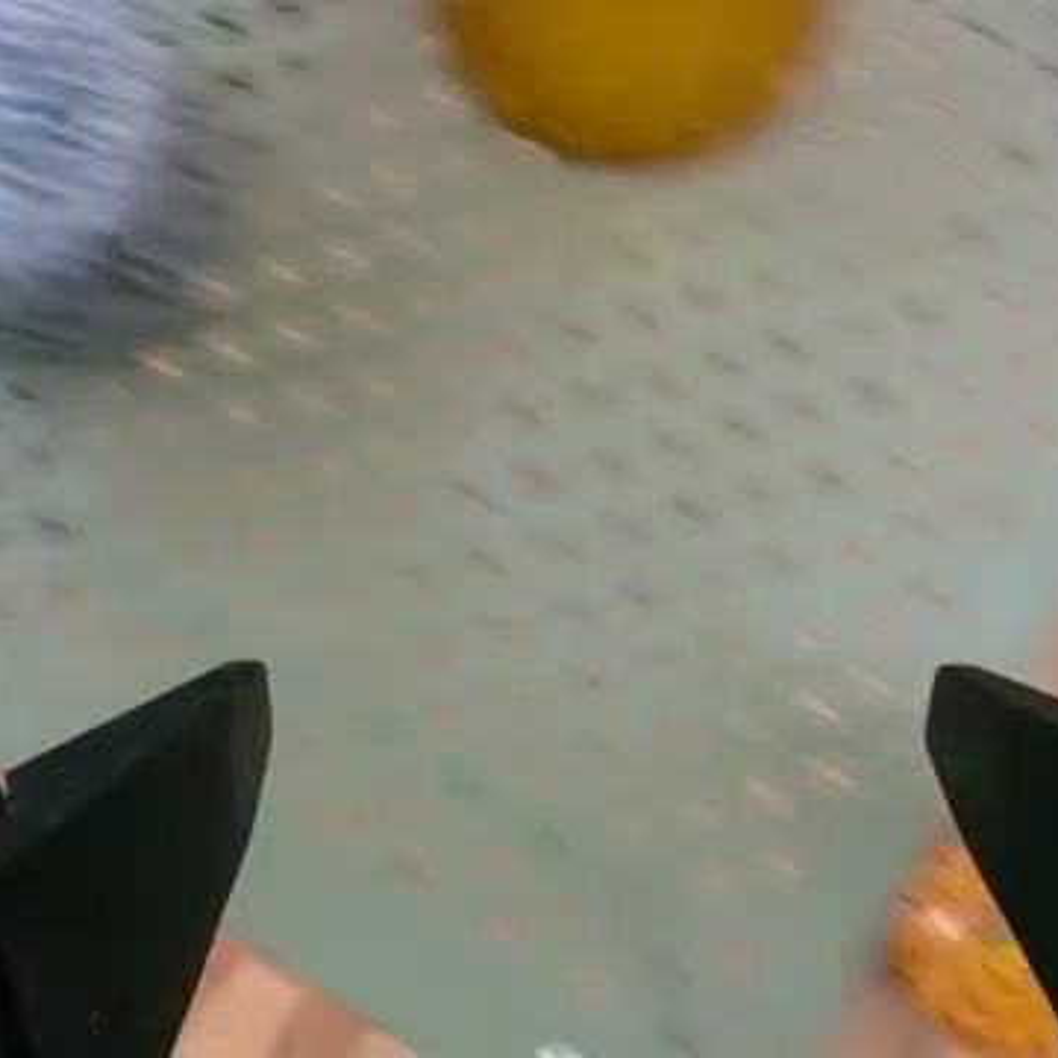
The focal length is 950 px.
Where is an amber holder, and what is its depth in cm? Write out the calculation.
Position in the image: (624, 66)
Opposite edges: (462, 83), (786, 83)
Apparent size = 786 - 462 = 324 px
Actual size ≈ 5.4 cm
Depth = focal length * actual size / apparent size = 950 * 5.4 / 324 = 15.8 cm
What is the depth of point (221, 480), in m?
0.157
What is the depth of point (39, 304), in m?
0.133
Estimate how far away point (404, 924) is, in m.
0.150
